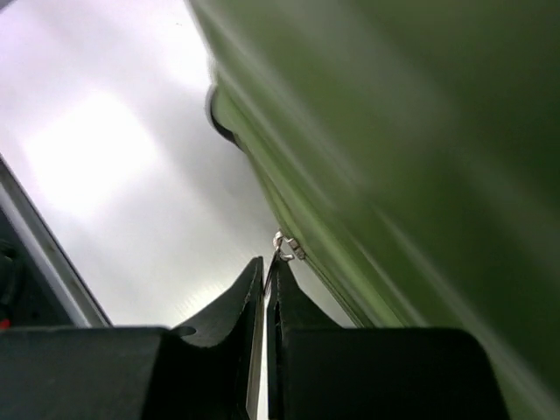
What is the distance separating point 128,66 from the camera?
30.6cm

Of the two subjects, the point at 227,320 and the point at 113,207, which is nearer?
the point at 227,320

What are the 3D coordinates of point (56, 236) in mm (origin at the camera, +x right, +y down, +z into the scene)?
(-182, 19, 276)

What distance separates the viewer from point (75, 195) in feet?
0.933

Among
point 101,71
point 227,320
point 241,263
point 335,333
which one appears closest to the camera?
point 335,333

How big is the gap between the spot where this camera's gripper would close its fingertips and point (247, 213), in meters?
0.108

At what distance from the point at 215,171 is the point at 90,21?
0.212 meters

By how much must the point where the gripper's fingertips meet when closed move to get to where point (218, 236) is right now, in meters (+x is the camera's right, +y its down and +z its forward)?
(-0.041, -0.002, 0.104)

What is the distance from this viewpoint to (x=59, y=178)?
29.1cm

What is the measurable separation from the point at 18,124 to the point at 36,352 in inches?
14.49

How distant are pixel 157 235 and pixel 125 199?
44mm

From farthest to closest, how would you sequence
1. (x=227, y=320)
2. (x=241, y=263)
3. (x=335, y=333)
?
(x=241, y=263), (x=227, y=320), (x=335, y=333)

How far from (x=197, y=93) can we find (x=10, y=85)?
7.67 inches

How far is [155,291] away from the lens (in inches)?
9.92

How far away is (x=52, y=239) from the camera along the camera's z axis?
0.268 meters

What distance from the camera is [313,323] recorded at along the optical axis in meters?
0.078

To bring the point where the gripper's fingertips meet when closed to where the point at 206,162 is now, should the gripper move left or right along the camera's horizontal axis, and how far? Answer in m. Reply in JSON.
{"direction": "left", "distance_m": 0.054}

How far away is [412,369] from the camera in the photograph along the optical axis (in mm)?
31

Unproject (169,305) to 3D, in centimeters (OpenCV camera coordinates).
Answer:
(-8.1, 6.7, 24.8)

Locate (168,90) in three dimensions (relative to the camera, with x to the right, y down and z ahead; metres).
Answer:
(-0.096, -0.103, 0.292)

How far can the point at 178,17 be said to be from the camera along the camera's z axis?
309 mm

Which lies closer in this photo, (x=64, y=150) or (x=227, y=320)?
(x=227, y=320)

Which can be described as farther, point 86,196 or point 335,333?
point 86,196

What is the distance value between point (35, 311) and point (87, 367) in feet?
0.895

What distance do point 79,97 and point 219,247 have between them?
0.197m

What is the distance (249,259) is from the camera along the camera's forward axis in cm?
24.4

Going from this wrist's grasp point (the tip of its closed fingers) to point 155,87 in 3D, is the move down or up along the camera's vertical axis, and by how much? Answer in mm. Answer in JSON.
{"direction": "up", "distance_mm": 126}
